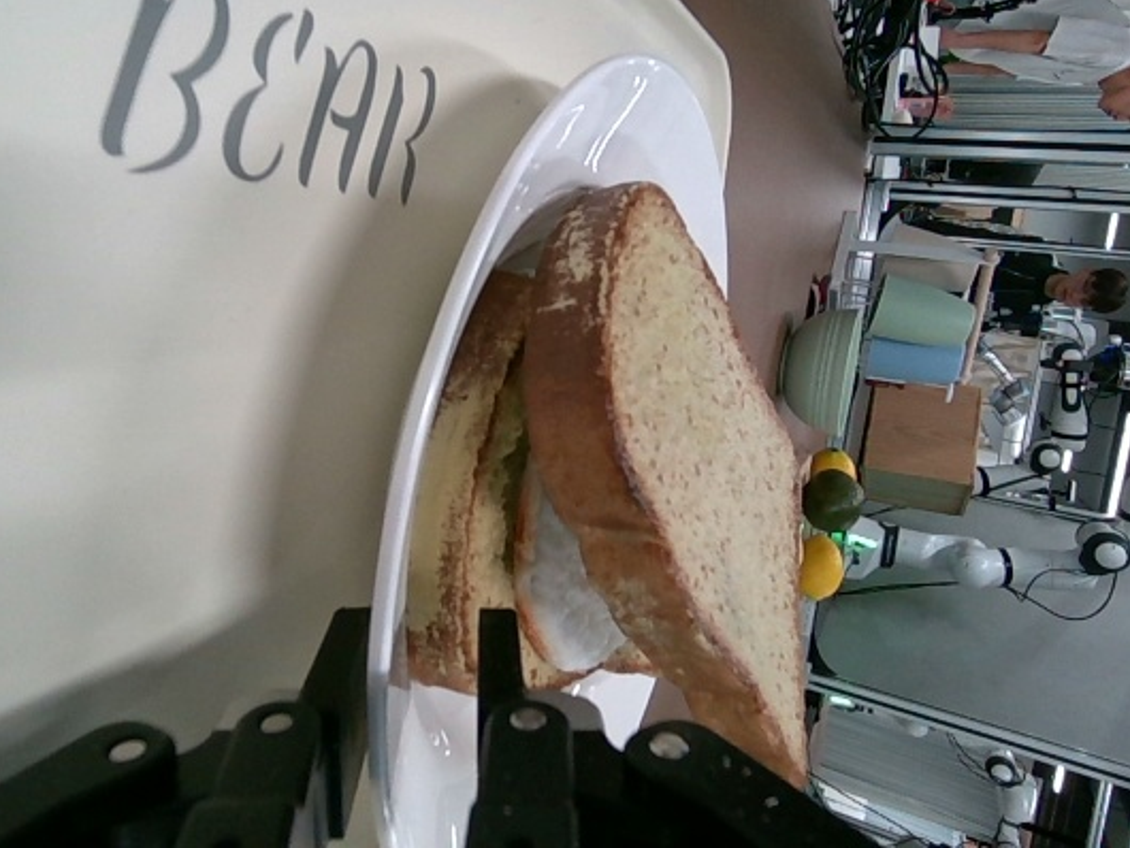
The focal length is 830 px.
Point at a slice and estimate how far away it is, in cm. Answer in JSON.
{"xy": [662, 448], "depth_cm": 18.1}
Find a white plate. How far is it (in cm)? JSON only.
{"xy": [627, 122], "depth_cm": 22.9}
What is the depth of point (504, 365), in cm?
18.1
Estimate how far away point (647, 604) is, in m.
0.183
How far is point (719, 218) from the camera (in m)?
0.285
